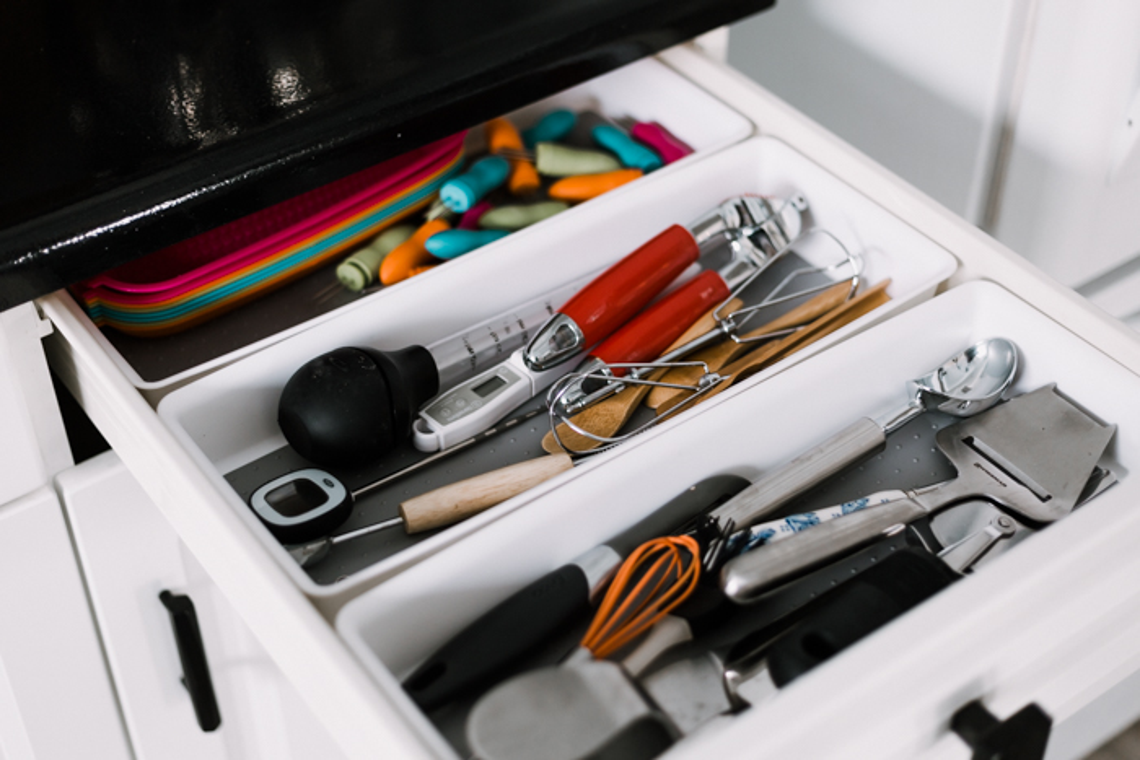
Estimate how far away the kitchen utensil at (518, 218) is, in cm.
83.0
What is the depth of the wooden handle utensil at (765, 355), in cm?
71.8
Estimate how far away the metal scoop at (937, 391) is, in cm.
67.3
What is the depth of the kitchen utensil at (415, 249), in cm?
78.0
